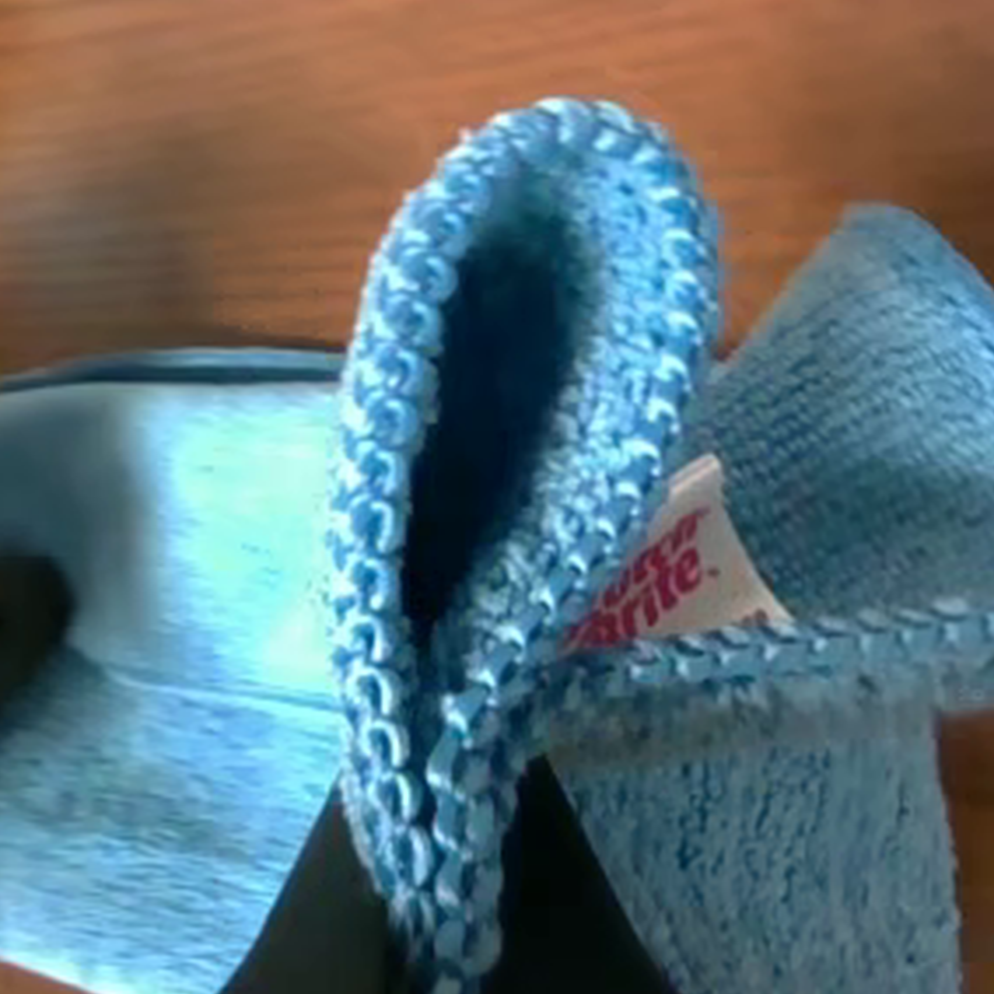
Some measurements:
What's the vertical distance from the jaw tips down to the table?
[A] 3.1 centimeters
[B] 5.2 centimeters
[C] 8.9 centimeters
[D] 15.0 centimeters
C
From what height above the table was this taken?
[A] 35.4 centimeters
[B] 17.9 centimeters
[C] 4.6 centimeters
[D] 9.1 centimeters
B
